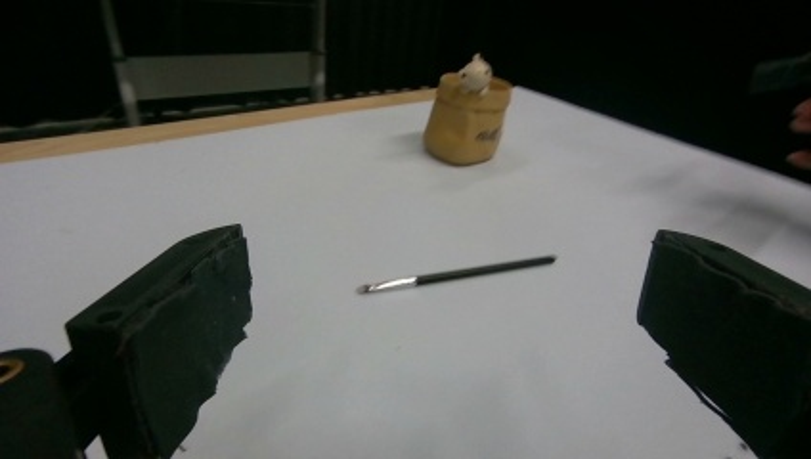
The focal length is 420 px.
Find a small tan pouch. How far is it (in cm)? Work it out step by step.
Location: (465, 121)
Edge pixels: (453, 164), (475, 93)
Size in the image = sqrt((475 - 453)^2 + (164 - 93)^2) = 74 px
Actual size ≈ 7.2 cm
Distance from the camera = focal length * actual size / size in the image = 420 * 7.2 / 74 = 40.9 cm
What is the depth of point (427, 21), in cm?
222.4
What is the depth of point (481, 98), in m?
0.397
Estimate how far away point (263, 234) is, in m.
0.293
